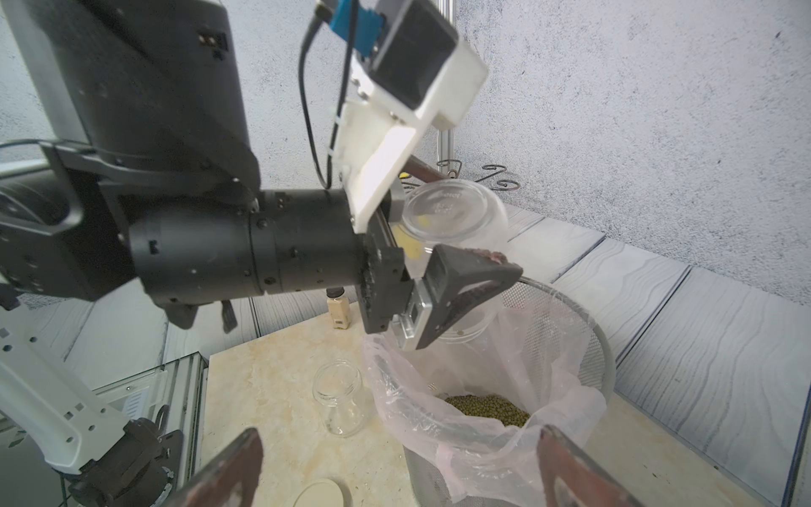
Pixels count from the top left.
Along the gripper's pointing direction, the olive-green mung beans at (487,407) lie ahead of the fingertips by 24.6 centimeters.
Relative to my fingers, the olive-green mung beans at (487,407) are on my right.
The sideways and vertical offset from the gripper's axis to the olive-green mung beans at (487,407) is 13.2 centimeters right and 29.0 centimeters down.
